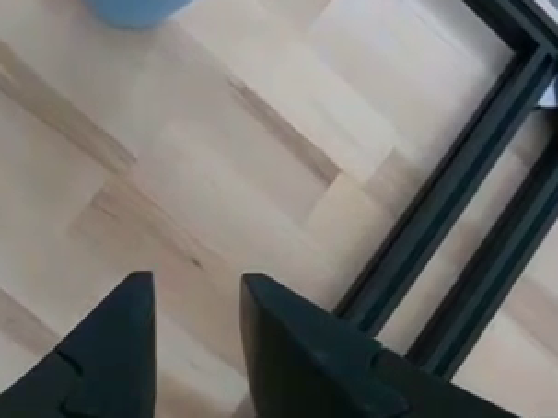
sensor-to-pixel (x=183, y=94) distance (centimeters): 33.5
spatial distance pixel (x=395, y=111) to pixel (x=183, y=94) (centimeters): 13.4
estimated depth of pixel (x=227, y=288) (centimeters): 34.2
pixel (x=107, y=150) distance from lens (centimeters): 31.7
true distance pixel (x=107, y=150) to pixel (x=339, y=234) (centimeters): 14.6
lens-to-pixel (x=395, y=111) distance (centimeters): 38.7
